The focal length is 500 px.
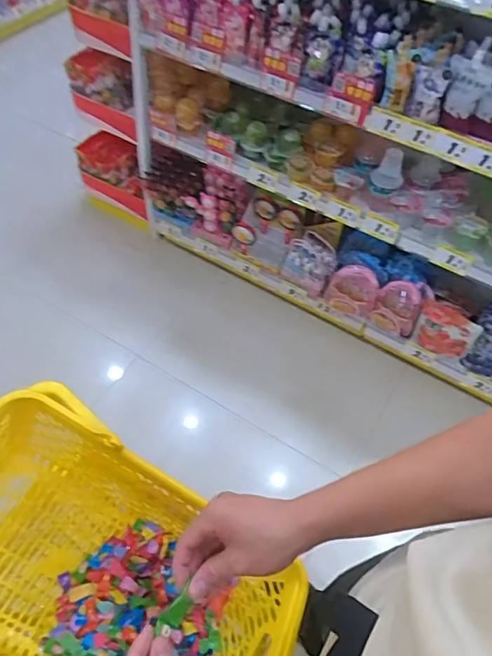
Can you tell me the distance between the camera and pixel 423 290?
1.558 m

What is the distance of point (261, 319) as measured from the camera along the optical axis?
1.801 metres

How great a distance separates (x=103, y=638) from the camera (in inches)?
27.86

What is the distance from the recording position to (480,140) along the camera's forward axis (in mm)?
1131

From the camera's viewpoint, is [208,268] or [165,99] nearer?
[165,99]

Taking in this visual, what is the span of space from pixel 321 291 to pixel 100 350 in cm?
78.1

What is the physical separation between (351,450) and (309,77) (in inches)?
41.12

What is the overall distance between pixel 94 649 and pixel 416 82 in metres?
1.227

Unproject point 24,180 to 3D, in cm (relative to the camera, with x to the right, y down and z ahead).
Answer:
(-100.3, -66.7, 227.2)

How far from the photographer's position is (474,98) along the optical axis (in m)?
1.094

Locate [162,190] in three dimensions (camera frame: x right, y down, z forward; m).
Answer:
(-0.288, -0.474, 1.731)

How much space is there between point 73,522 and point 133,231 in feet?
4.444

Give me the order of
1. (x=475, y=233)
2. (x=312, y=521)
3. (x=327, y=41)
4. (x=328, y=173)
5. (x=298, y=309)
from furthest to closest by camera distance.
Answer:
(x=298, y=309) → (x=328, y=173) → (x=475, y=233) → (x=327, y=41) → (x=312, y=521)

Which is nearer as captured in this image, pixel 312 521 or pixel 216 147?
pixel 312 521

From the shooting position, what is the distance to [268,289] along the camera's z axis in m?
1.862

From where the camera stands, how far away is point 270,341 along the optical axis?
1739mm

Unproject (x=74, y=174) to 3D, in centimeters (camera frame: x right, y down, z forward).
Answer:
(-82.2, -73.5, 240.3)

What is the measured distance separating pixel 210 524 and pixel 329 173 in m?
1.203

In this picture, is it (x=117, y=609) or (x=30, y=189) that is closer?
(x=117, y=609)

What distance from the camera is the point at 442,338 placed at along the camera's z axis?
4.863 feet

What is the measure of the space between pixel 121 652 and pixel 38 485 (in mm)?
268

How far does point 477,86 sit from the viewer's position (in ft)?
3.537

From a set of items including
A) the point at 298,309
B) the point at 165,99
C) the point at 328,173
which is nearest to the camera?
the point at 328,173
